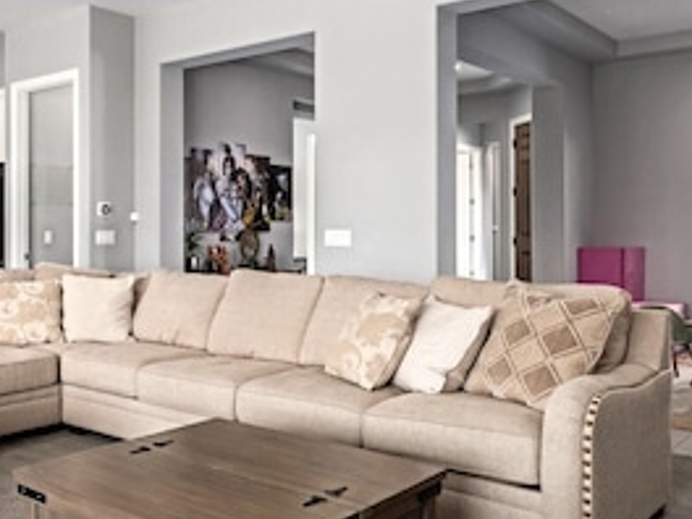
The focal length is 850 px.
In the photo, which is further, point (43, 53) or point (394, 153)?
point (43, 53)

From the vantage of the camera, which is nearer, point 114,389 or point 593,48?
point 114,389

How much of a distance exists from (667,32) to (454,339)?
602cm

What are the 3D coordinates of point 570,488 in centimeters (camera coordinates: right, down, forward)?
(68, 72, 291)

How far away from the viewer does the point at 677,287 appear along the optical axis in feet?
29.5

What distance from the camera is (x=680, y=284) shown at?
8.98m

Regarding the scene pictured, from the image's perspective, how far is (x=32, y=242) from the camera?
22.7ft

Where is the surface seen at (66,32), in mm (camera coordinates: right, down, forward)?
(-2265, -1853, 6554)

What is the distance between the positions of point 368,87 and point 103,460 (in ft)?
11.8

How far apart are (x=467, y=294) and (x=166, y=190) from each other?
3467 mm

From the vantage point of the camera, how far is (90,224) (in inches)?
253

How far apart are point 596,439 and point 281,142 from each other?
628 cm

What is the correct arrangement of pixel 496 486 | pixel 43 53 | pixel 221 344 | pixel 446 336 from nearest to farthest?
pixel 496 486 < pixel 446 336 < pixel 221 344 < pixel 43 53

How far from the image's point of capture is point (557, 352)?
11.2ft

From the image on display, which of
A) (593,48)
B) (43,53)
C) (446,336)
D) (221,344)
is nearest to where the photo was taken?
(446,336)

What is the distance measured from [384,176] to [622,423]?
2708mm

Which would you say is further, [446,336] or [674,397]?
[674,397]

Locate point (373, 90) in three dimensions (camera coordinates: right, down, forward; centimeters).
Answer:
(15, -109, 555)

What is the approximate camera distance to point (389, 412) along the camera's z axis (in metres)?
3.32

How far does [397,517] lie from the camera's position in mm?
2425

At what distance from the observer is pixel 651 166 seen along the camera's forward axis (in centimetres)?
905

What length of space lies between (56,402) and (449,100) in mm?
3003

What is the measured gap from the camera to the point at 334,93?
5695mm
